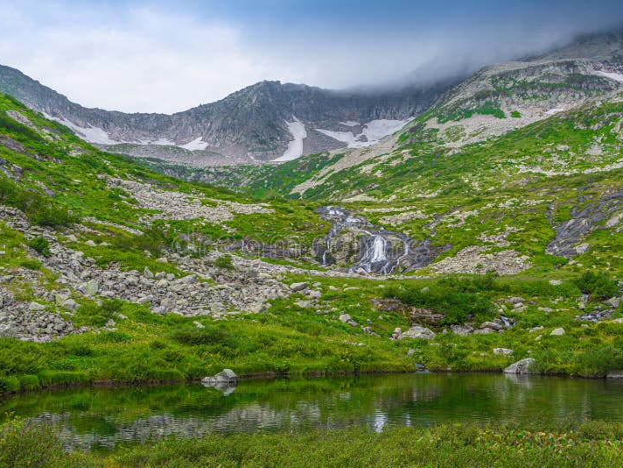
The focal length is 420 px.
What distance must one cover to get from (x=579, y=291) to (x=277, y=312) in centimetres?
2956

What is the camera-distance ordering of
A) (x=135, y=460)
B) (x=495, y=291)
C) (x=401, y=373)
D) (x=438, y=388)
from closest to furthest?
1. (x=135, y=460)
2. (x=438, y=388)
3. (x=401, y=373)
4. (x=495, y=291)

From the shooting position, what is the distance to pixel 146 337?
25.2 m

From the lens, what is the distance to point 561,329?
104 ft

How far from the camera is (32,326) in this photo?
23.0 m

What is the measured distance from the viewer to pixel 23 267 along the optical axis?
27.9 metres

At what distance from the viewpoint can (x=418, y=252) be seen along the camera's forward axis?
7456cm

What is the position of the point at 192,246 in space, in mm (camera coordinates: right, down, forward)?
(-15240, 1652, 53658)

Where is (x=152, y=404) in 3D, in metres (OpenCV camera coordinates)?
(-6.74, 7.23, 17.69)

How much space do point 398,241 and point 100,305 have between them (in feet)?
198

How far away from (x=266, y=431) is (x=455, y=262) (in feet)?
191

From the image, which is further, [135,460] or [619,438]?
[619,438]

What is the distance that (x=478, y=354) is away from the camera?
2982 centimetres

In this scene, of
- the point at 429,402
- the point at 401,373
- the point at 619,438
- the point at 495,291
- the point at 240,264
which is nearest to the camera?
the point at 619,438

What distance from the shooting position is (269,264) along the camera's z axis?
196ft

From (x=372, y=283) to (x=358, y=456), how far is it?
123 ft

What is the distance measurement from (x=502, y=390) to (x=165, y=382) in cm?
1741

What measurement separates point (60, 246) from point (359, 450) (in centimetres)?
3373

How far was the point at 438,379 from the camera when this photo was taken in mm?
25066

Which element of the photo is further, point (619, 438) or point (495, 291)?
point (495, 291)

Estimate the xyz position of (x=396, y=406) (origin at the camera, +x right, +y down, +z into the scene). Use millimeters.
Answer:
(3645, 7361, 18022)

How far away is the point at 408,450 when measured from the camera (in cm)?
1079

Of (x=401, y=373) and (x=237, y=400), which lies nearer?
(x=237, y=400)
